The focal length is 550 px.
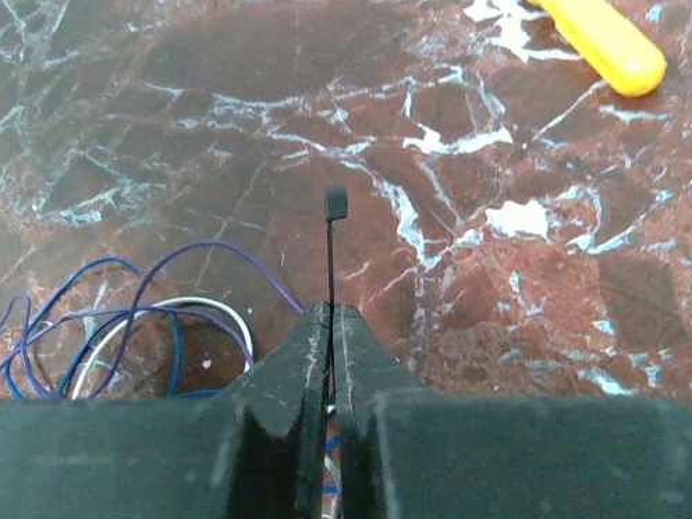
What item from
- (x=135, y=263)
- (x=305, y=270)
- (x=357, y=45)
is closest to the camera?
(x=305, y=270)

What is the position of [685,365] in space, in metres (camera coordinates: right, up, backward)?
(0.093, -0.029, -0.150)

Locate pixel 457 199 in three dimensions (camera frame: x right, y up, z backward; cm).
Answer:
(4.0, 2.2, -20.0)

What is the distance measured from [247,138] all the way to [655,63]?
16.7 cm

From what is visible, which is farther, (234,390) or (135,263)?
(135,263)

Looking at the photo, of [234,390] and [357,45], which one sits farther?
[357,45]

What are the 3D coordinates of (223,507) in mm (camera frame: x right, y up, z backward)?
(-7, -15, -33)

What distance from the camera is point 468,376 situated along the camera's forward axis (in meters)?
0.167

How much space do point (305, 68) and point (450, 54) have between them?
0.071 meters

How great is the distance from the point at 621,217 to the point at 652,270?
2.1 cm

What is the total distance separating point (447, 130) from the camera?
218mm

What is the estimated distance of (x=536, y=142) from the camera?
0.201 meters

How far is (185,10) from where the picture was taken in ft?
1.089

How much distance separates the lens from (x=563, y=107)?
0.673 feet

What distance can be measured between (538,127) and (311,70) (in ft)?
0.377

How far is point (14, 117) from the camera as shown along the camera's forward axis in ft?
1.102

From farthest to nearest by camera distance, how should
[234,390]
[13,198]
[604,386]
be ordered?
1. [13,198]
2. [604,386]
3. [234,390]

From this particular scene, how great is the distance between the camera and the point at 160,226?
0.243 meters

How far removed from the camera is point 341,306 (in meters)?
0.138

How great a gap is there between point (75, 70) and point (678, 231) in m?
0.343

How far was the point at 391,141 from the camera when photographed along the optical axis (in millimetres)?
224

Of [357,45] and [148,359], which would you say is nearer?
[148,359]

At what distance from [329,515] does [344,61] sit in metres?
0.213
